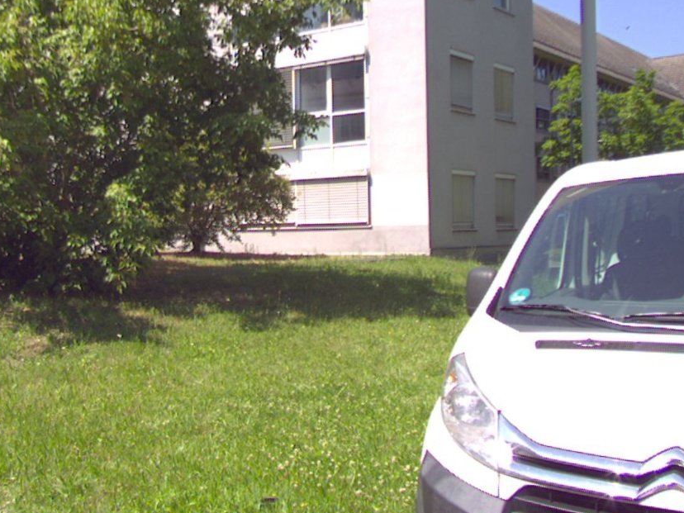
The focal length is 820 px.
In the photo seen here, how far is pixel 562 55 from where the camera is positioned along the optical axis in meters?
57.4

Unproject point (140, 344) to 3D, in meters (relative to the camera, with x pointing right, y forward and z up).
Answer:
(-2.14, 8.52, -0.90)

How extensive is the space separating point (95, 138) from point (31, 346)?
10.1 ft

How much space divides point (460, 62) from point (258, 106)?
44.8 ft

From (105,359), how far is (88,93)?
3.22 m

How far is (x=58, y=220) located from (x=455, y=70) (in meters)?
14.1

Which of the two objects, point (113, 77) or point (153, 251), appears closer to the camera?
point (113, 77)

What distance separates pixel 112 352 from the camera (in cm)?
815

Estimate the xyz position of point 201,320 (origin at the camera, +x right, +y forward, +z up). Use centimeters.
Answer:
(-167, 970, -75)

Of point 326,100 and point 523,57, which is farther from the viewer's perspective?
point 523,57

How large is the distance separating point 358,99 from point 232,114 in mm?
15873

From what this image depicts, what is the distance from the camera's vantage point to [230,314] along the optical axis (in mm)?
10301

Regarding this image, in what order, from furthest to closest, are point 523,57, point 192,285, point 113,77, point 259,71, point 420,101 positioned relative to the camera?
point 523,57 > point 420,101 > point 192,285 > point 259,71 > point 113,77

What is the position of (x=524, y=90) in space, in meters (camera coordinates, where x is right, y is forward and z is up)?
(5.31, 26.06, 4.86)

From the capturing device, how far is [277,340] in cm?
898

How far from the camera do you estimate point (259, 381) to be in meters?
7.48

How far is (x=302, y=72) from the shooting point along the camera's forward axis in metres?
10.9

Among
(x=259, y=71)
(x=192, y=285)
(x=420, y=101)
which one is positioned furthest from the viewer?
(x=420, y=101)

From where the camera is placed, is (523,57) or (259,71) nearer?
(259,71)

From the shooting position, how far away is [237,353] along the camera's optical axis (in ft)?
27.3

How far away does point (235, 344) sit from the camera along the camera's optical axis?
8.62 meters

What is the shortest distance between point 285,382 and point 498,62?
18.9 metres

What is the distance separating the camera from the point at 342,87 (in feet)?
82.9
